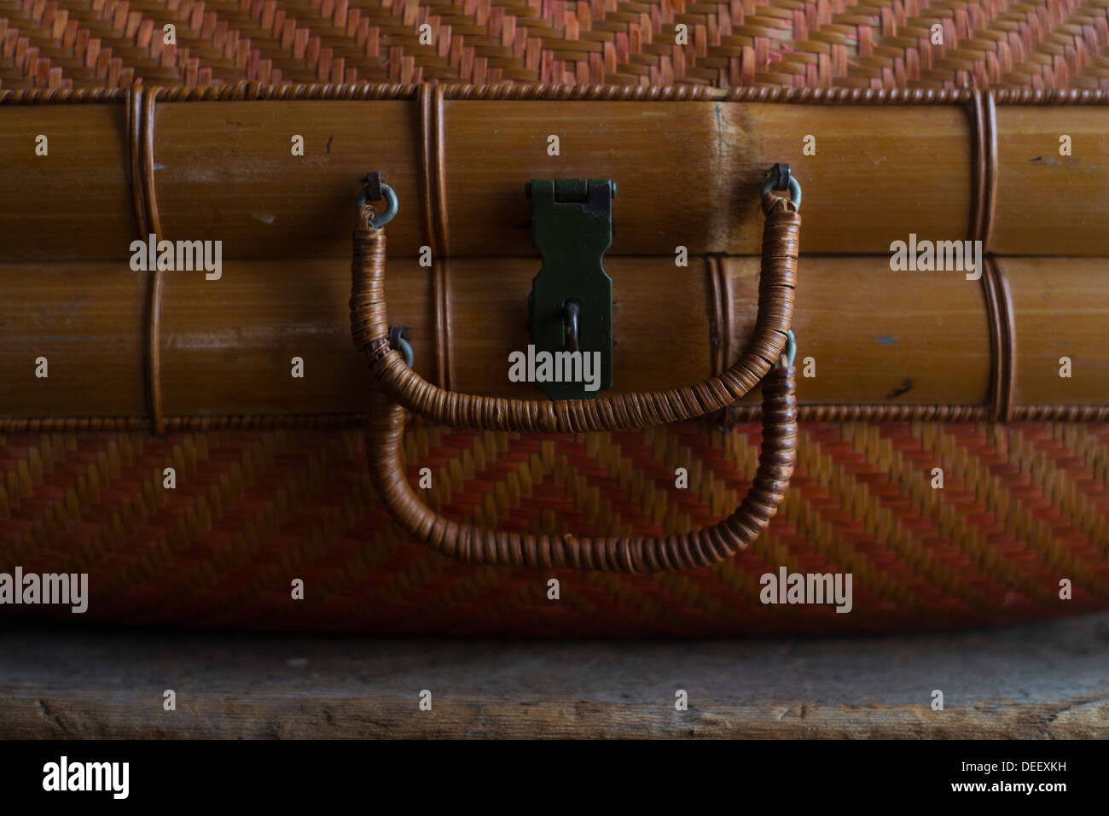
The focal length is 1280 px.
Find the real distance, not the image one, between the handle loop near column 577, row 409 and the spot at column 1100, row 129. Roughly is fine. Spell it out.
eighteen centimetres
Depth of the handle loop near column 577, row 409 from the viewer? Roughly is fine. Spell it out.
thirty-five centimetres
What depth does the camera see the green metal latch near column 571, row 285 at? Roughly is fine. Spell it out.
thirty-eight centimetres
